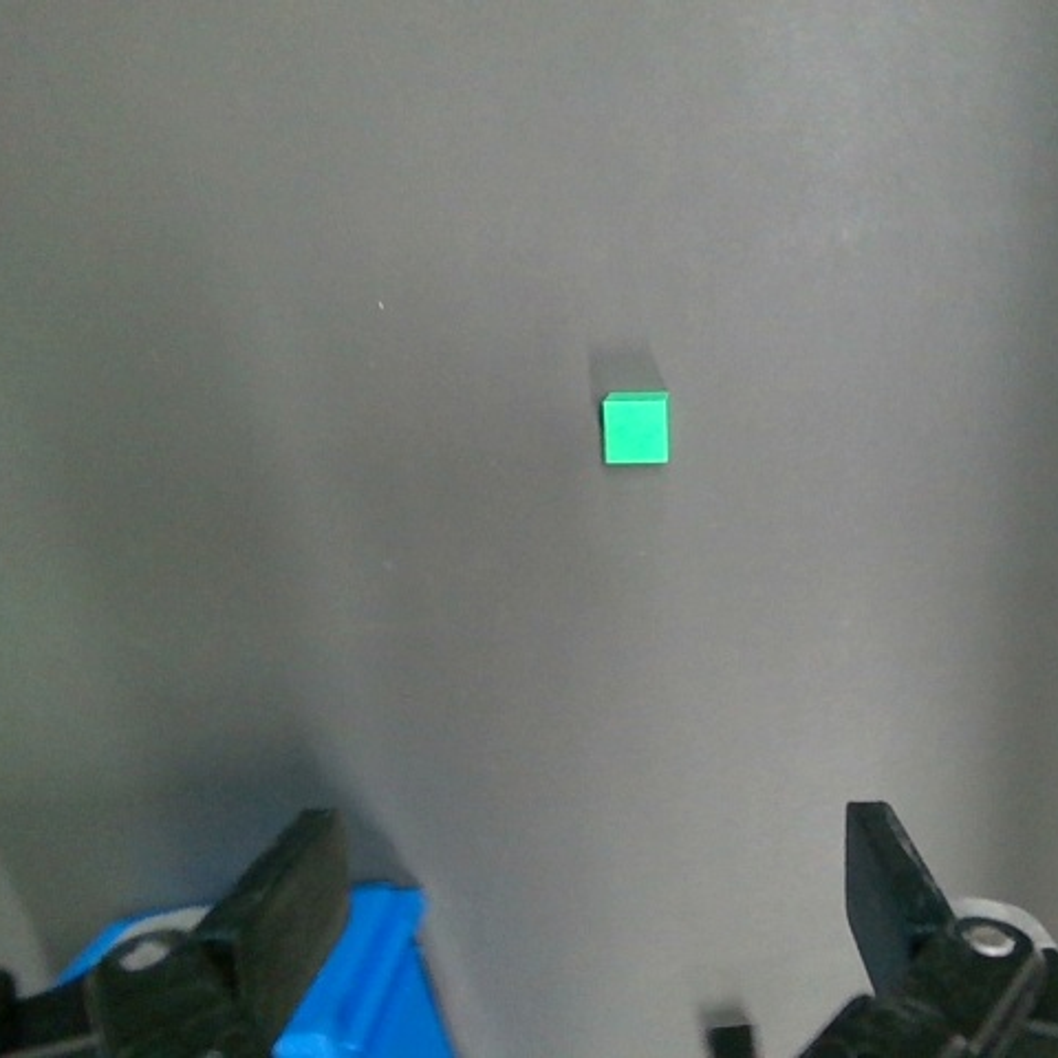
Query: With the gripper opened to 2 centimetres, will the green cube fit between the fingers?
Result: No
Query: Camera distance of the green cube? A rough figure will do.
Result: 47 centimetres
